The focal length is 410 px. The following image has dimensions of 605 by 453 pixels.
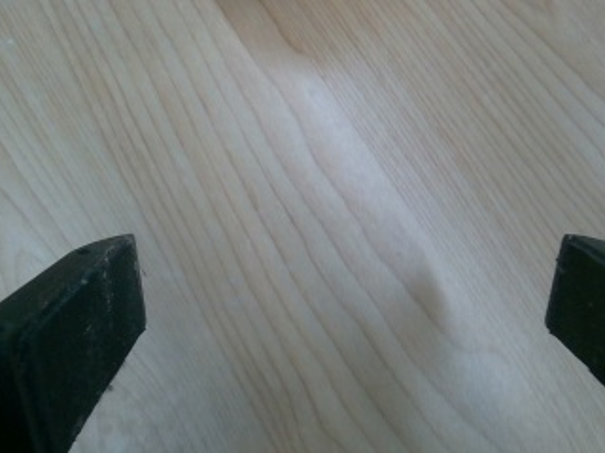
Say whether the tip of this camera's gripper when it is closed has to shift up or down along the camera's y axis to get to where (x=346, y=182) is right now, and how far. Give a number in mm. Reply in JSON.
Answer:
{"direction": "up", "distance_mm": 23}

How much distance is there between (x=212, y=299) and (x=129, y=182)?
55 mm

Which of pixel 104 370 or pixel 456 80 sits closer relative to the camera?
pixel 104 370

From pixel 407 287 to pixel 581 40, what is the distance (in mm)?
120

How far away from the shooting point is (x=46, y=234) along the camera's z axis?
154 mm

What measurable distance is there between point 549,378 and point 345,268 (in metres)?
0.080

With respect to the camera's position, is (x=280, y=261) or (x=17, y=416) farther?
(x=280, y=261)

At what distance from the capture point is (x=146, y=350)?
0.146 meters

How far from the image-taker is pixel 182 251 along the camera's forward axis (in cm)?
15.1

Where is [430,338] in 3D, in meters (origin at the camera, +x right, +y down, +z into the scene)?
(0.045, 0.039, 0.143)

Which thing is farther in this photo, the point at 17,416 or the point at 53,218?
the point at 53,218

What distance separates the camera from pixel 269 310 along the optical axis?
0.480 ft

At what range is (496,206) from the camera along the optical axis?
0.489 feet

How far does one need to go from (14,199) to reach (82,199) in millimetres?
26

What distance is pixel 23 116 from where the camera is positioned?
6.37 inches

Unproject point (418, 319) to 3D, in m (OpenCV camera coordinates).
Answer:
(0.041, 0.033, 0.144)

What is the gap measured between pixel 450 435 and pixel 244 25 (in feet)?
0.559

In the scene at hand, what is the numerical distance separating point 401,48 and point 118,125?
11.5 cm

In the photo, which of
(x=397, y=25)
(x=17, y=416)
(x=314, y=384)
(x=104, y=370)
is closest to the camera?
(x=17, y=416)

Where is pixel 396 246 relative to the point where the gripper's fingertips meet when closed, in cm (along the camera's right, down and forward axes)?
(2.3, 0.1, 3.6)

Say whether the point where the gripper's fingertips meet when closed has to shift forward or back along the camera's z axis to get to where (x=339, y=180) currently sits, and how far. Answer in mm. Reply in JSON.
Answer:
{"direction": "forward", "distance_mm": 41}

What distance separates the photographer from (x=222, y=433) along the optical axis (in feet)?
0.461

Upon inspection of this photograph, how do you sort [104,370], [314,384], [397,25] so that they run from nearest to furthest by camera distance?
[104,370], [314,384], [397,25]

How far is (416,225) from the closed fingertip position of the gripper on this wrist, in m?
0.048

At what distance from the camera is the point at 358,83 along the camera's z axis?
159mm

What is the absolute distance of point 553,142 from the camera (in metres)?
0.152

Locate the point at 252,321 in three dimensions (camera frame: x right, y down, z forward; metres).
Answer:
(-0.018, 0.034, 0.146)
